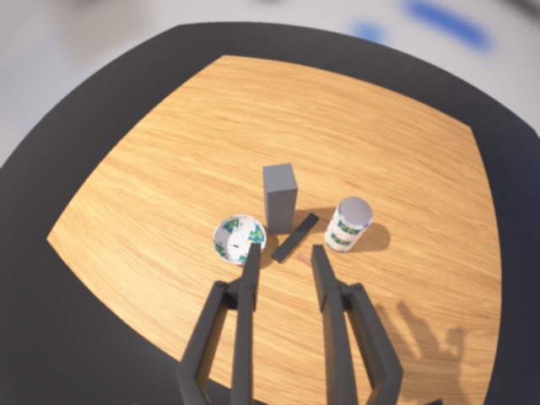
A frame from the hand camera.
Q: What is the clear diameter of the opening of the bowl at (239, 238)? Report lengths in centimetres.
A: about 10.0 centimeters
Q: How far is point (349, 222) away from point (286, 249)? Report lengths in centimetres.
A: about 14.7 centimeters
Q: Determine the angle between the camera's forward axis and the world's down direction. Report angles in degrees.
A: about 32°
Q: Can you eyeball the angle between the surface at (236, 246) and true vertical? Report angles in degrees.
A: about 90°
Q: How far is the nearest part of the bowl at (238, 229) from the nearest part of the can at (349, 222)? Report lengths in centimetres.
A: about 12.4 centimeters
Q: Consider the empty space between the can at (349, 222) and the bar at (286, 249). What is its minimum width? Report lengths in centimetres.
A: about 2.8 centimeters
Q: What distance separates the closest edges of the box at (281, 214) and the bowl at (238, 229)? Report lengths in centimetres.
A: about 1.0 centimeters
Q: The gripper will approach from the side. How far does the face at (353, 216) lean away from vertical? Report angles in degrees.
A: about 90°
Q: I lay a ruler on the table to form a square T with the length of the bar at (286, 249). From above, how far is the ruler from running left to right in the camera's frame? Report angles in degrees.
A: about 43°
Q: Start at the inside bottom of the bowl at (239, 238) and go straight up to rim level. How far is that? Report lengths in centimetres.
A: about 3.7 centimeters
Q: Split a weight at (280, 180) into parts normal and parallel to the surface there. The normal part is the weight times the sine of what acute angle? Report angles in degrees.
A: about 90°
